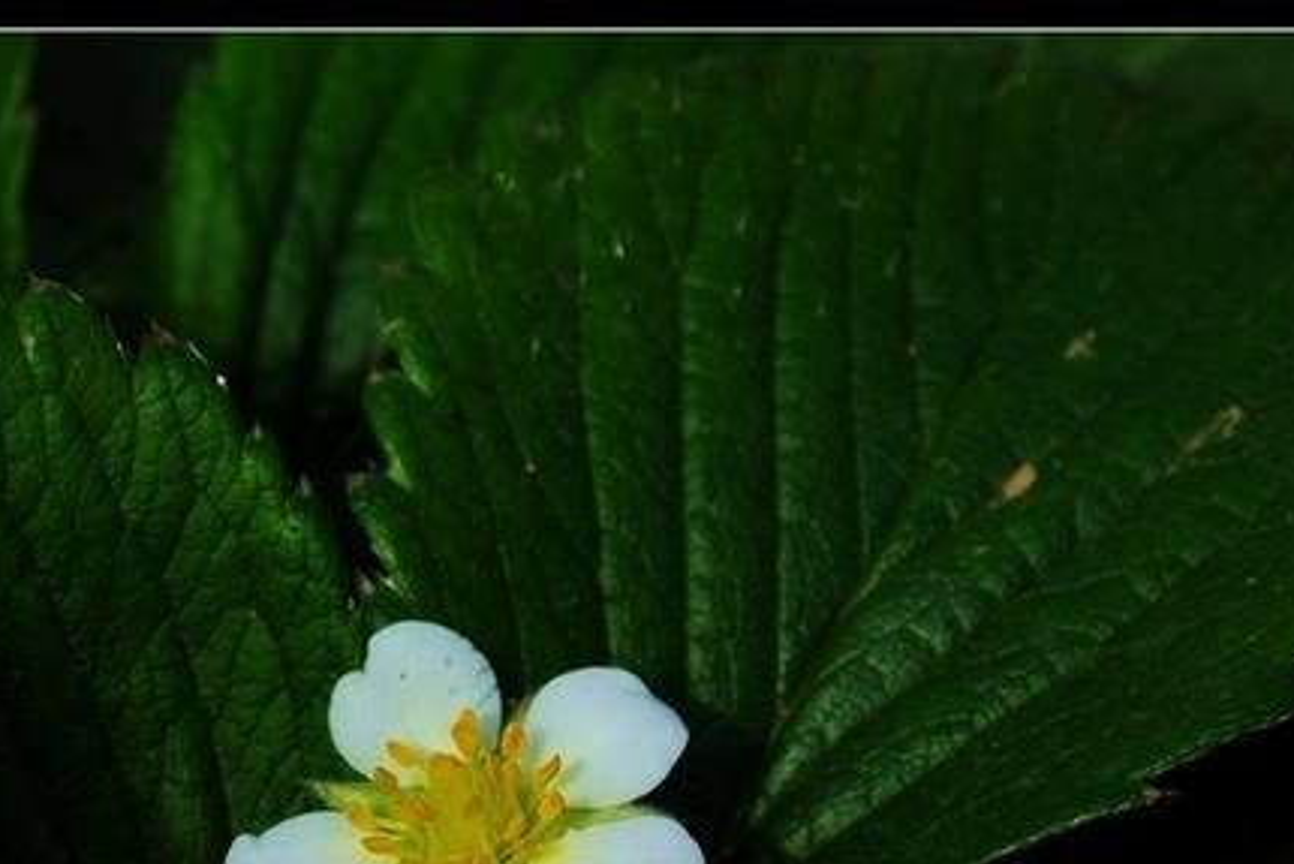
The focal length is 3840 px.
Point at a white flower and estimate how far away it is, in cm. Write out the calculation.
Position in the image: (476, 814)
Edge pixels: (230, 850), (663, 778)
Apparent span = √((663 − 230)² + (850 − 778)²) = 439 px
True span ≈ 1.3 cm
Distance from the camera = focal length × true span / apparent span = 3840 × 1.3 / 439 = 11.4 cm
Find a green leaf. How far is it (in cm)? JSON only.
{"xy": [880, 450], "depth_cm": 13.4}
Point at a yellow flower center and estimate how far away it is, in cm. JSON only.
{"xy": [461, 805], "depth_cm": 11.3}
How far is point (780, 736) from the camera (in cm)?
12.7
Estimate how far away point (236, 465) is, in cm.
11.8
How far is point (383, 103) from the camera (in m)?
0.160
